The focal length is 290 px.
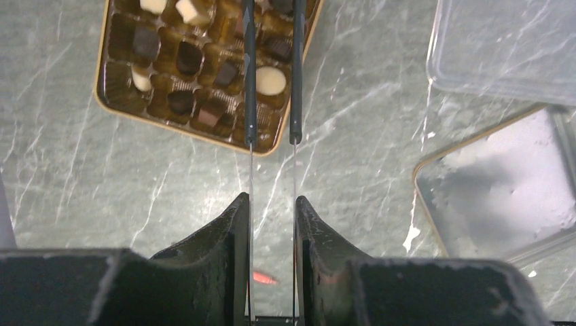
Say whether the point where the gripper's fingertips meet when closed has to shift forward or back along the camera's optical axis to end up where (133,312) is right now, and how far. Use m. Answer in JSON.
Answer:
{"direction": "back", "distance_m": 0.112}

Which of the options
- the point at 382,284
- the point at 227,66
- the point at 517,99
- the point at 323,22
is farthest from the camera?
the point at 517,99

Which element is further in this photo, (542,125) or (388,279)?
(542,125)

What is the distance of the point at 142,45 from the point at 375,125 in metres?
0.256

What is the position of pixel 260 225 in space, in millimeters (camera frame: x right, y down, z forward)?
(-33, 76, 368)

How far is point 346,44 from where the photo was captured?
1.042ft

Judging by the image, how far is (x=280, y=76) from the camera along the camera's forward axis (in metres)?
0.294

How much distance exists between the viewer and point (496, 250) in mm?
378

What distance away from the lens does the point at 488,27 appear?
12.35 inches

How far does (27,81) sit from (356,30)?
0.370m

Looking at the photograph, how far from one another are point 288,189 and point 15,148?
1.075 ft

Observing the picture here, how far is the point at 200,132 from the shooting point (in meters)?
0.287

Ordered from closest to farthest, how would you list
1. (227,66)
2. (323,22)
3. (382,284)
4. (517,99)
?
(382,284)
(227,66)
(323,22)
(517,99)

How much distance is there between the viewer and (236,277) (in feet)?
0.284

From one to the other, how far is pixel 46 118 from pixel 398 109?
40.5 cm

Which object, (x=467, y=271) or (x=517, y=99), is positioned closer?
(x=467, y=271)

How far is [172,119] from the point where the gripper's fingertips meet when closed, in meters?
0.183

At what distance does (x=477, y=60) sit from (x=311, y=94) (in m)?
0.188

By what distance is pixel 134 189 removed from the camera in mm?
356

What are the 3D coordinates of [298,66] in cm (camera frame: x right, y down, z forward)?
(0.5, -4.6, 13.8)

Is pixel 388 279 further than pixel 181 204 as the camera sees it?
No

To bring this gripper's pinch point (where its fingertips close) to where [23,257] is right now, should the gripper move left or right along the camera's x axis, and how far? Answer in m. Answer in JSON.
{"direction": "left", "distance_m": 0.025}

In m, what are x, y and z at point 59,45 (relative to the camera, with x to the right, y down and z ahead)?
(-0.248, -0.130, 0.316)

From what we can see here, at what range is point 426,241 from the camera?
0.374 m

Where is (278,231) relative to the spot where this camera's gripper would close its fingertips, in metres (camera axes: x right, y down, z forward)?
(-0.005, 0.066, 0.221)

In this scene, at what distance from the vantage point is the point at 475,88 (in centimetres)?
32.9

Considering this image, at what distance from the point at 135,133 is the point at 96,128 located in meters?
0.046
